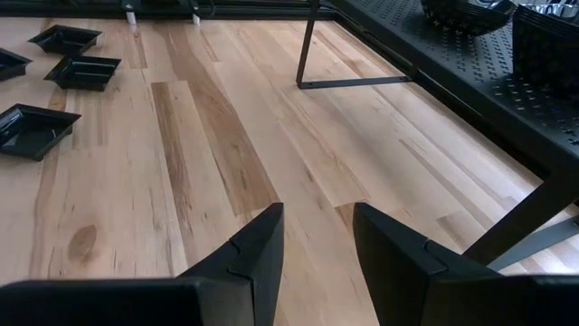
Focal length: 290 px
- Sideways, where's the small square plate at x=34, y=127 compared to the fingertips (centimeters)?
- 26.1 centimeters to the left
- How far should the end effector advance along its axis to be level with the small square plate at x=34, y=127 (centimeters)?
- 17.5 centimeters
